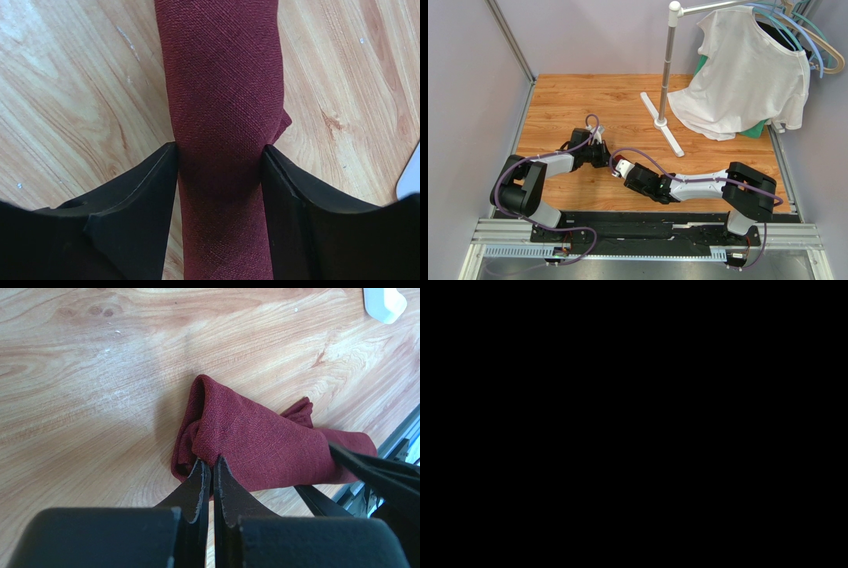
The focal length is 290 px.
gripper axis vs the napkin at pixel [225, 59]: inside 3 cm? No
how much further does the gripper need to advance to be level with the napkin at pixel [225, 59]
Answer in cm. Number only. 1.5
